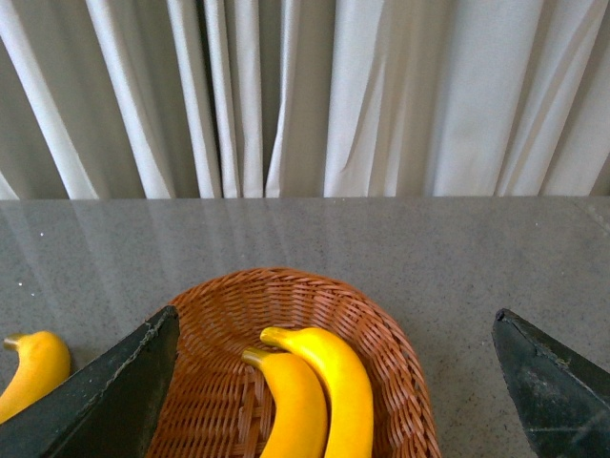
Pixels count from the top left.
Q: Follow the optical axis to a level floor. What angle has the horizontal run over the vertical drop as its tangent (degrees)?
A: ~57 degrees
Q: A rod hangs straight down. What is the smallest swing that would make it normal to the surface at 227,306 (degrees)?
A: ~66 degrees
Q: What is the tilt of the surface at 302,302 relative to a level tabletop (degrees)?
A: ~70 degrees
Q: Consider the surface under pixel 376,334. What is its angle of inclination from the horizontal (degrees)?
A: ~65 degrees
